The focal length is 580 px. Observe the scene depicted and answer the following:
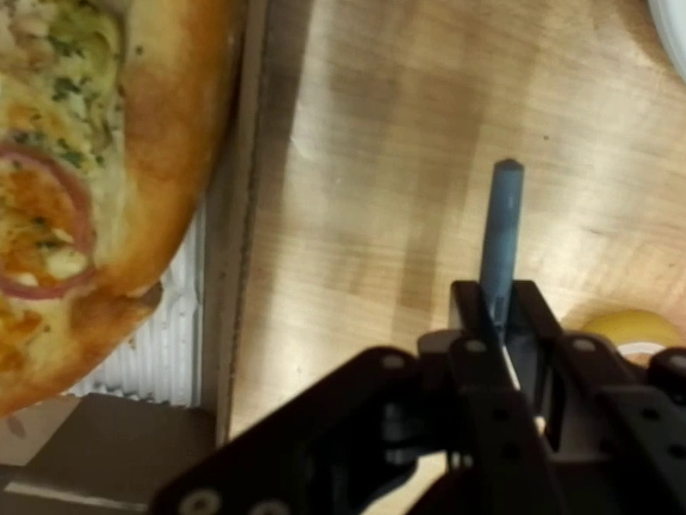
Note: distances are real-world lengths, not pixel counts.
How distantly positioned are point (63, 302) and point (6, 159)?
47 millimetres

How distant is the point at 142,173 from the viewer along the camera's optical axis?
0.161 metres

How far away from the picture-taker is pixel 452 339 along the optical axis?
136 millimetres

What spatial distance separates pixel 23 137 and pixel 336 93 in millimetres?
90

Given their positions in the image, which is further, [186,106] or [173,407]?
[173,407]

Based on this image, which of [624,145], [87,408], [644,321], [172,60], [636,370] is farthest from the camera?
[87,408]

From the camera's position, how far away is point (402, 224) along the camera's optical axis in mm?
199

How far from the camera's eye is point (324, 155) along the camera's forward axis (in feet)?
0.615

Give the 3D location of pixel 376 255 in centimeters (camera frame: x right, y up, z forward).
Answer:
(1.2, 0.1, 20.7)

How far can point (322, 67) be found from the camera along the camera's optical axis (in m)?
0.172

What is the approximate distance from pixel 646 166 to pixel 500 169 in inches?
2.77

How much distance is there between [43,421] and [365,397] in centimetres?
17.7

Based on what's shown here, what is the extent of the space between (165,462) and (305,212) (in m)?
0.107

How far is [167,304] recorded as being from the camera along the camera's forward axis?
21.4 cm

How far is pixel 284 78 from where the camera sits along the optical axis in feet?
0.573

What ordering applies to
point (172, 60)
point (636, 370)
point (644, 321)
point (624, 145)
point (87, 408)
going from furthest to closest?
point (87, 408)
point (644, 321)
point (624, 145)
point (172, 60)
point (636, 370)

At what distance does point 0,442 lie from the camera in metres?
0.243

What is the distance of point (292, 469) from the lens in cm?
9.0

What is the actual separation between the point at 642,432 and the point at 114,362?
0.199 metres

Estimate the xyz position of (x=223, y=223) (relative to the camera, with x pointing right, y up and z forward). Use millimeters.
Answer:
(-40, 11, 196)

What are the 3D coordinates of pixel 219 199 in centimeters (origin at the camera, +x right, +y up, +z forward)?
(-4.0, 1.9, 19.1)

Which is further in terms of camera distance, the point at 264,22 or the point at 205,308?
the point at 205,308
